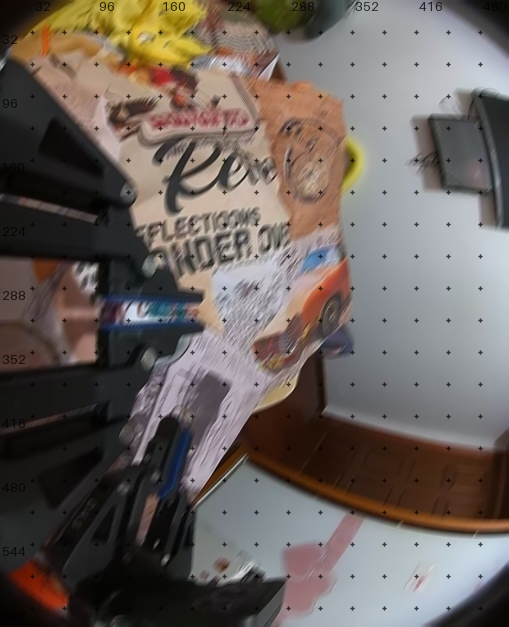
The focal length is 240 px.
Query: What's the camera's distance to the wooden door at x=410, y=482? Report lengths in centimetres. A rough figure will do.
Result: 120 cm.
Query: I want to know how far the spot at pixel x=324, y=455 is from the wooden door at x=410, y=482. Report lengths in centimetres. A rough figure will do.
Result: 78 cm.
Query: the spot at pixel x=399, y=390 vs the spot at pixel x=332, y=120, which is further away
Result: The spot at pixel x=399, y=390.
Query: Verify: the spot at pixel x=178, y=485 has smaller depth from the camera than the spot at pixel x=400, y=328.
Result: Yes.
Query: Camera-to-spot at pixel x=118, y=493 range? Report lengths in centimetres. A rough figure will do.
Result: 8 cm.
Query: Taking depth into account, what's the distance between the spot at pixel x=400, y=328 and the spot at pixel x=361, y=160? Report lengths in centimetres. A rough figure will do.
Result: 105 cm.
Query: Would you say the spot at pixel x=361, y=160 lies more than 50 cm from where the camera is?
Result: Yes.
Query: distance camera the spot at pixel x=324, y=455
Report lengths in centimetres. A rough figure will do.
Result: 169 cm.
